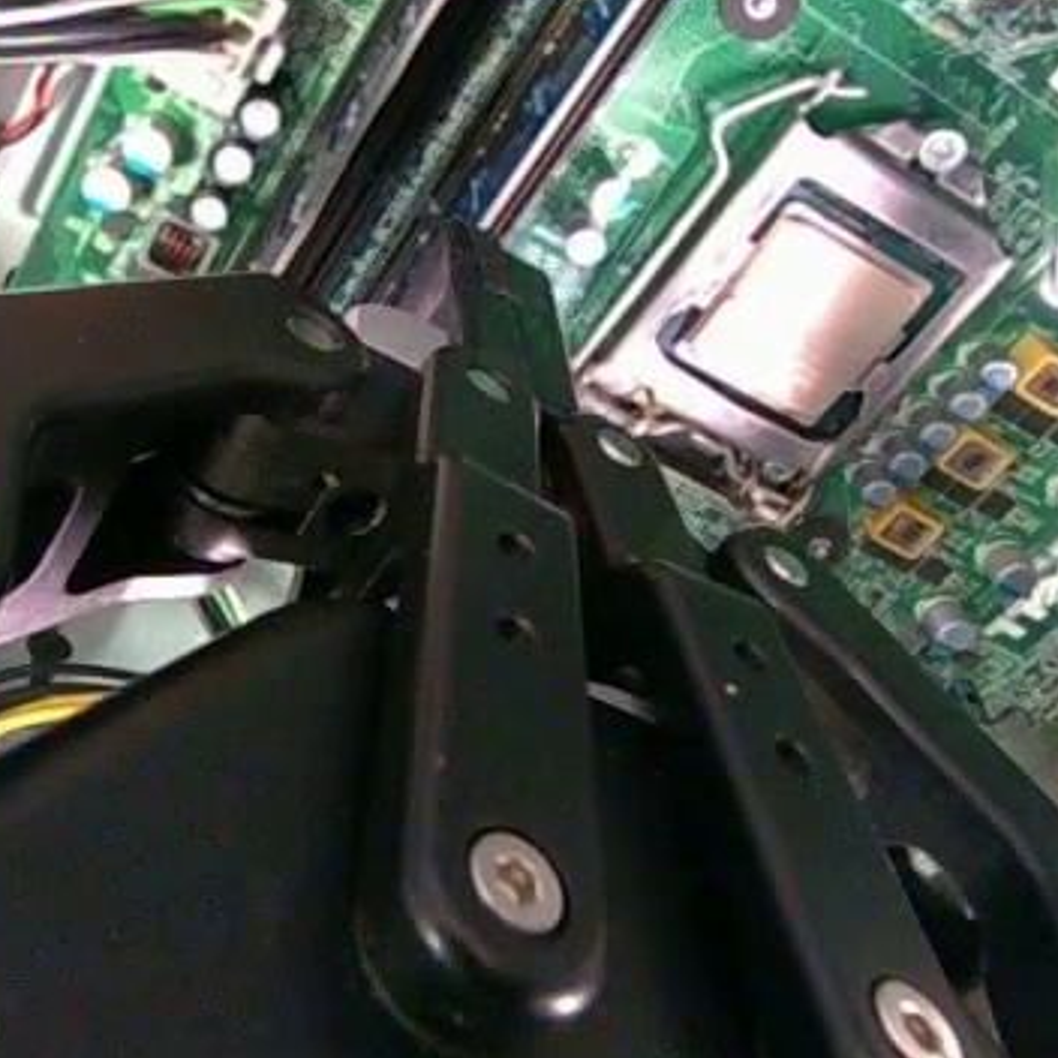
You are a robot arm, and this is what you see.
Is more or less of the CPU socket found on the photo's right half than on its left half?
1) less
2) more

2)

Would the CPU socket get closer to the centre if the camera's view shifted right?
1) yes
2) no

1)

